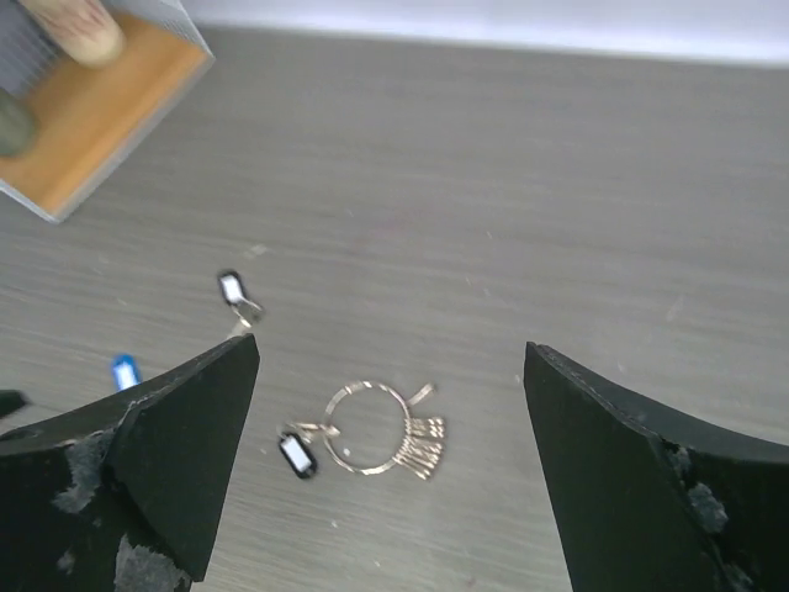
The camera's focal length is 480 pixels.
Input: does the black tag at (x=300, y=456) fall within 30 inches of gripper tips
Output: Yes.
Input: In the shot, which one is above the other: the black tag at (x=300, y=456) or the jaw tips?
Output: The jaw tips.
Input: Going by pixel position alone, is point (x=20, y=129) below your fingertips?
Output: No.
